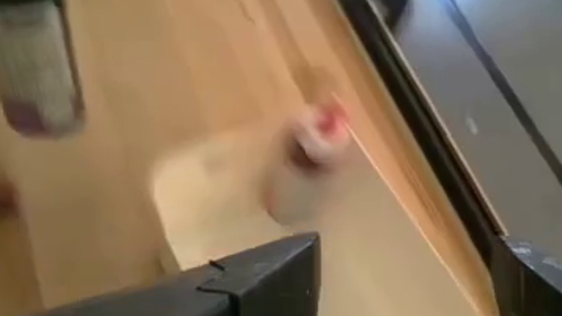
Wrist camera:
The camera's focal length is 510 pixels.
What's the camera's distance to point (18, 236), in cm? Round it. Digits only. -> 34
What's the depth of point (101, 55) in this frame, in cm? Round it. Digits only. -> 43
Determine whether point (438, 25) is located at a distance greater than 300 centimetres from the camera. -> No
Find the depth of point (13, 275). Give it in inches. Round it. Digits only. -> 13
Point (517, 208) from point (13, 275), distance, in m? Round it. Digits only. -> 1.62
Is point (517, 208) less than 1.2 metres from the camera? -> No
